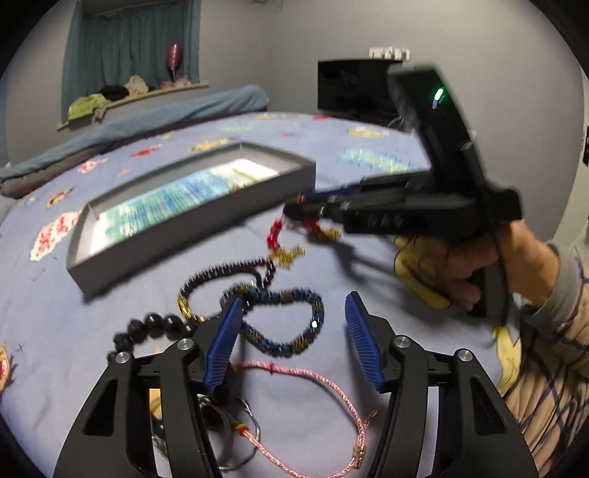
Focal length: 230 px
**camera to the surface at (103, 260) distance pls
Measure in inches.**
Approximately 5.5 in

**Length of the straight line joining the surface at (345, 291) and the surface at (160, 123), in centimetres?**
Approximately 120.1 cm

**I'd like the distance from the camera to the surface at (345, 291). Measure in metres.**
Approximately 0.151 m

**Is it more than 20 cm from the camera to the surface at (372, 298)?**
No

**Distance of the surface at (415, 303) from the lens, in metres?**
Approximately 0.148 m

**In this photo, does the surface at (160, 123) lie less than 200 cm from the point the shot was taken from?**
Yes

